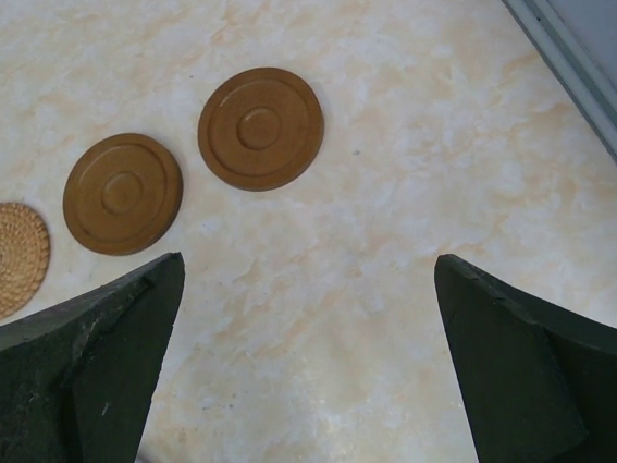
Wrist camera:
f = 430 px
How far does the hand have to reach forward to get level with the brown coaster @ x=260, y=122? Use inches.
8.2 in.
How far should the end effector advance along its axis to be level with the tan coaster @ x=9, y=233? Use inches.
5.7 in.
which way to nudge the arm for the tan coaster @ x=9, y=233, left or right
Left.
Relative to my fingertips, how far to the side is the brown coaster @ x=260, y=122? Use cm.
Left: 4.6 cm.
